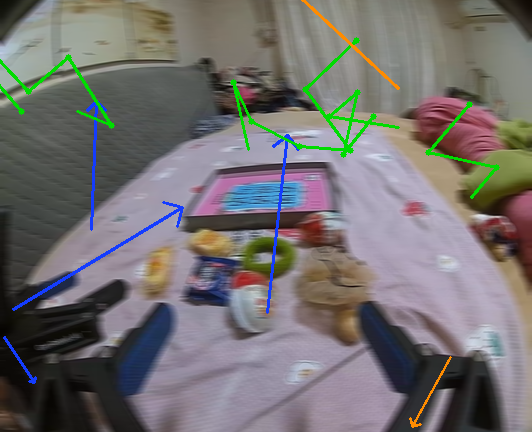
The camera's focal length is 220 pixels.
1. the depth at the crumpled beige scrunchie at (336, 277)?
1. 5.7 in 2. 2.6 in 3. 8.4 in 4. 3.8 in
3
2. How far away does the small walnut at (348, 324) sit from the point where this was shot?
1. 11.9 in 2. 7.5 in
2
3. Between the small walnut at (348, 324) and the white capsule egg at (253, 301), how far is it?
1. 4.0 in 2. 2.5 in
1
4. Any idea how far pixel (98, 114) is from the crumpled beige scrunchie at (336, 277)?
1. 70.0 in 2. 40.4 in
2
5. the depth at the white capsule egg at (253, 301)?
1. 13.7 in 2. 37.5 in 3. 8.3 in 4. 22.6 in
3
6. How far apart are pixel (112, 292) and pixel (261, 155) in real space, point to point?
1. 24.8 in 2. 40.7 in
1
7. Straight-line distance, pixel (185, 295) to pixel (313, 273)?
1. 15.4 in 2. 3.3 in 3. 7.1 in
3
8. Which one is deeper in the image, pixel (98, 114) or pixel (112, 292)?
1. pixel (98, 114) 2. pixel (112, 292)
1
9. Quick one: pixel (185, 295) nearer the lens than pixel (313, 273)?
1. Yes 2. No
2
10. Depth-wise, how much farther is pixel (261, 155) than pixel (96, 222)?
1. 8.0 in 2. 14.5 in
1
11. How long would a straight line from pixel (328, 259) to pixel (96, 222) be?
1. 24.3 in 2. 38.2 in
1
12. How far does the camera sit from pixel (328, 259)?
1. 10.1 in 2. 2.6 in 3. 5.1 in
1
